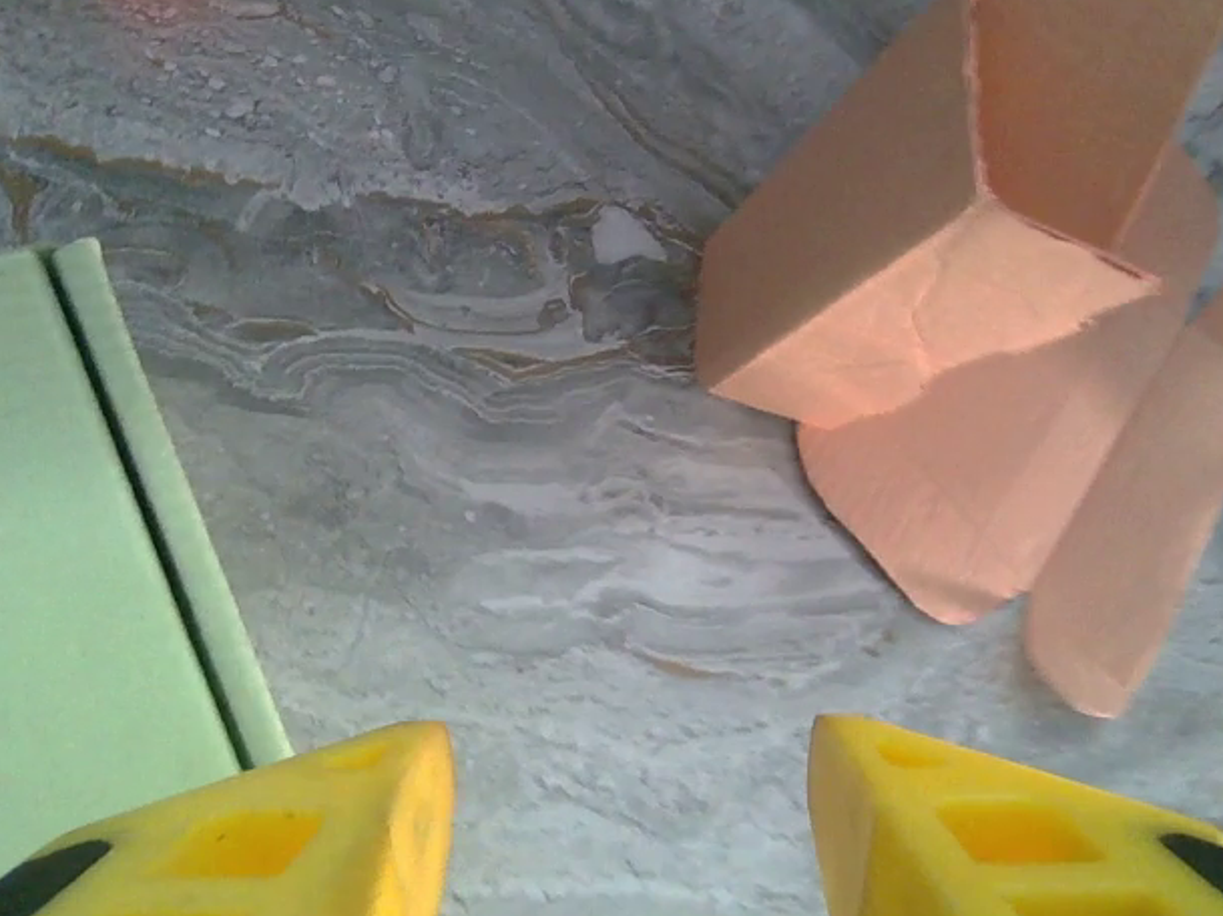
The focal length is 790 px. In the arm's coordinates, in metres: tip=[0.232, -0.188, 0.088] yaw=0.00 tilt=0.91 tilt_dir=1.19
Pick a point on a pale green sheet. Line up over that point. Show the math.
Pale green sheet: at (65, 585)
Going straight down, the gripper lands at: (469, 768)
Offset right in the image ≈ -0.067 m
Offset up in the image ≈ 0.021 m
Image right, in the arm's axes = (cos(yaw), sin(yaw)) = (cos(0.00), sin(0.00)) = (1.000, 0.000)
Image up, in the arm's axes = (-sin(yaw), cos(yaw)) = (0.000, 1.000)
Move = offset right × image right + offset up × image up = -0.067 × (1.000, 0.000) + 0.021 × (0.000, 1.000) = (-0.067, 0.021) m
Target = tip + move = (0.232, -0.188) + (-0.067, 0.021) = (0.165, -0.167) m
Distance to move = √((-0.067)² + 0.021²) = 0.070 m
Lined up before the move (within 0.02 m)? 0.070 ≥ 0.02, so no
